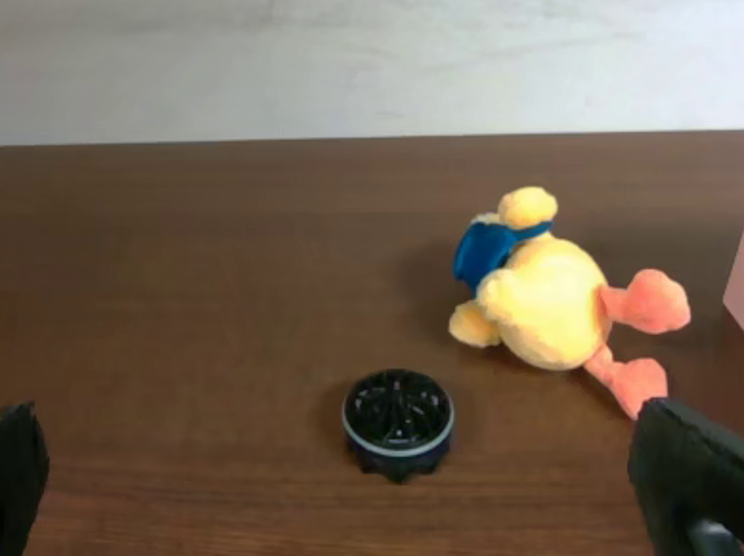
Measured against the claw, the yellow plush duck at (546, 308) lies right.
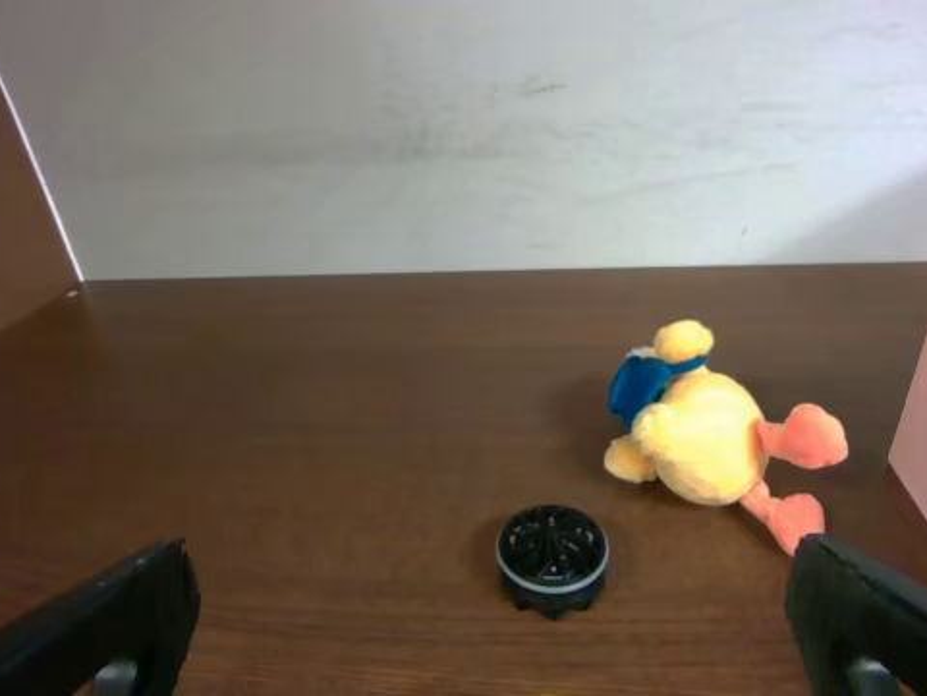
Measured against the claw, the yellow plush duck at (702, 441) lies right.
